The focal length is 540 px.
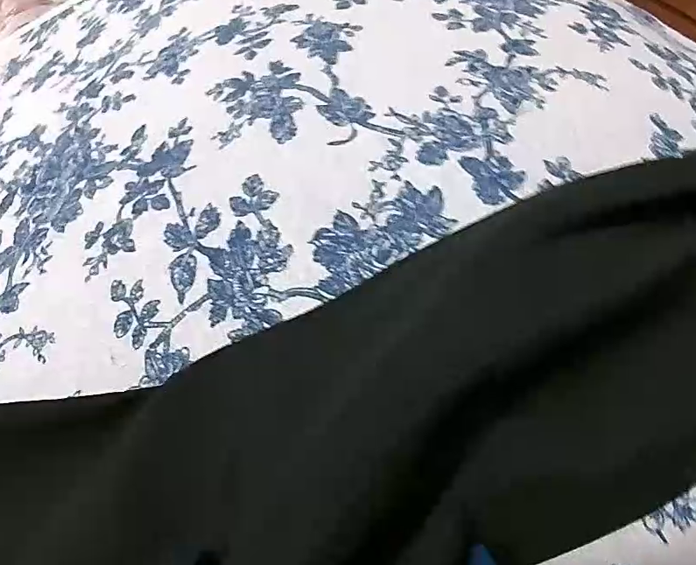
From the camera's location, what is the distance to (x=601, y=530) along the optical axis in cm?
10.0

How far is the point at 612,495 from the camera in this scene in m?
0.102

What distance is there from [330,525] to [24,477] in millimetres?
86

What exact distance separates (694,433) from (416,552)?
0.068 m

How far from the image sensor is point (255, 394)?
0.403ft

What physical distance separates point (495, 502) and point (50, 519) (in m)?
0.107

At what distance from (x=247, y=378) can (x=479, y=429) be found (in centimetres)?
5.4

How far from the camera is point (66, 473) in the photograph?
121 mm

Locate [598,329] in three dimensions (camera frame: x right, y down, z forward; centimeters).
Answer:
(5.4, 0.8, 11.2)

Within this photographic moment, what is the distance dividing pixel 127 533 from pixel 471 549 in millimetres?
77

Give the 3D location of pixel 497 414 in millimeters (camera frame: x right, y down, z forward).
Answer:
(31, 26, 110)

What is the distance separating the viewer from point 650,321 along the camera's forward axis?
0.114 metres

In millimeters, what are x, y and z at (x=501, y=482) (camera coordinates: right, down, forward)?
(32, 40, 105)

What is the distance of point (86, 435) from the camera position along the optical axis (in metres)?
0.127

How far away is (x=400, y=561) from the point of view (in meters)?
0.101

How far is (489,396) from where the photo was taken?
0.108m

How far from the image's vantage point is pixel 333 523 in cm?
9.7
